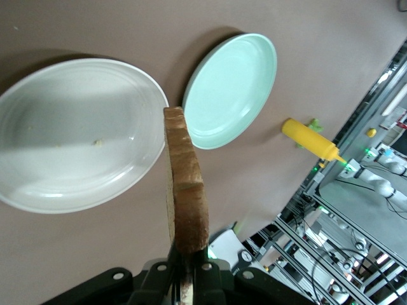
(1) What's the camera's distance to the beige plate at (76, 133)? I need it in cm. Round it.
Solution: 27 centimeters.
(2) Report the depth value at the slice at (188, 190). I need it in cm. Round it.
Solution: 11 centimeters.
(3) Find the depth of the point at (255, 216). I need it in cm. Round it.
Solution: 112 centimeters.
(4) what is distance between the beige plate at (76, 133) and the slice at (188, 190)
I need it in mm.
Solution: 220 millimeters.
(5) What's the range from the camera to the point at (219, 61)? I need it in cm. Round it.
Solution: 35 centimeters.
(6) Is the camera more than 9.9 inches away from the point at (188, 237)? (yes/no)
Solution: No.
